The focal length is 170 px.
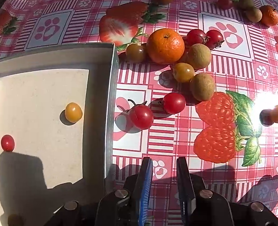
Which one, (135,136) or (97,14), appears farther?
(97,14)

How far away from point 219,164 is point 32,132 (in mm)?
216

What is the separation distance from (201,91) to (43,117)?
17.5 centimetres

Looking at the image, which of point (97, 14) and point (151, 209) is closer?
point (151, 209)

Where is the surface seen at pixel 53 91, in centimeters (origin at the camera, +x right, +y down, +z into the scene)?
(-10.2, -2.6, 17.9)

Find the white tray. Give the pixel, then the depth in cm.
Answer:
(109,102), 14.8 cm

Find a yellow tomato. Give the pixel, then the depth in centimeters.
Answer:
(73,112), 15.6 centimeters

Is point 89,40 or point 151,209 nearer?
point 151,209

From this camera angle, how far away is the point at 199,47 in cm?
15.4

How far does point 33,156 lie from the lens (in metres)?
0.165

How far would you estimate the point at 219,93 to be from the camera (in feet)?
0.552

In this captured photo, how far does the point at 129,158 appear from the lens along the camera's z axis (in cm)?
16.2

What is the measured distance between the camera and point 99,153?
0.531 feet

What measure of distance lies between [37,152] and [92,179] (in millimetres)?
76

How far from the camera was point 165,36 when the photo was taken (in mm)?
150

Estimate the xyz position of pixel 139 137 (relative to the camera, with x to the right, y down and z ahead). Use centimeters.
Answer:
(0.1, 2.5, 16.5)

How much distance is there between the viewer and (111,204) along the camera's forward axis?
6.8 cm

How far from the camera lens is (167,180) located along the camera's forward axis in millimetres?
155

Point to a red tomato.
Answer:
(7, 142)

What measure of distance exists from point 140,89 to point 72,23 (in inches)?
5.82
